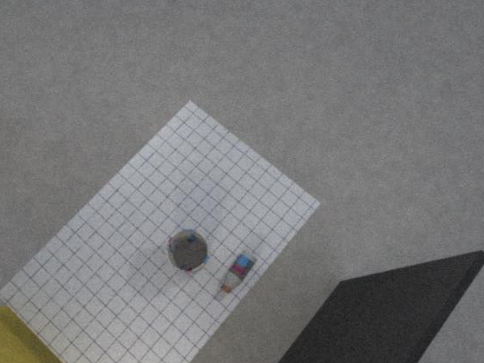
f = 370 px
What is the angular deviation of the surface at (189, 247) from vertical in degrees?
about 90 degrees
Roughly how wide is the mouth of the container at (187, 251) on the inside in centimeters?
about 11.0 cm
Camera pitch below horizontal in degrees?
about 70 degrees
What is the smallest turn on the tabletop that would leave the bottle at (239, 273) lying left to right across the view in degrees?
about 54 degrees
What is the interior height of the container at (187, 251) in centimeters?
about 10.6 cm
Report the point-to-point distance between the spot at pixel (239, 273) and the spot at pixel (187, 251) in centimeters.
about 17.4 cm
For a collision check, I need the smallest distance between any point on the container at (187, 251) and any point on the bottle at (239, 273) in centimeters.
about 6.6 cm
